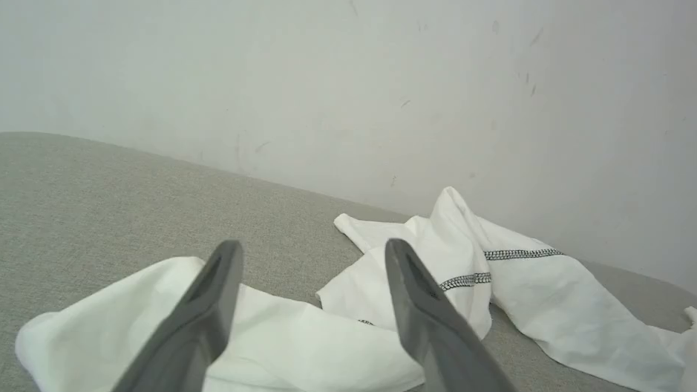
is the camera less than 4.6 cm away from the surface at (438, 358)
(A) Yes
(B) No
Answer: (B) No
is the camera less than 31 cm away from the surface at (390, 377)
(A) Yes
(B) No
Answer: (A) Yes
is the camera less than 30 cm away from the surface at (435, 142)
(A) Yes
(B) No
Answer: (B) No
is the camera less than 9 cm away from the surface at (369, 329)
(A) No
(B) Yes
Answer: (A) No
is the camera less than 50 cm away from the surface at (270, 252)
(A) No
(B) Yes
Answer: (B) Yes
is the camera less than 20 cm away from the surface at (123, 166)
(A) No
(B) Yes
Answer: (A) No
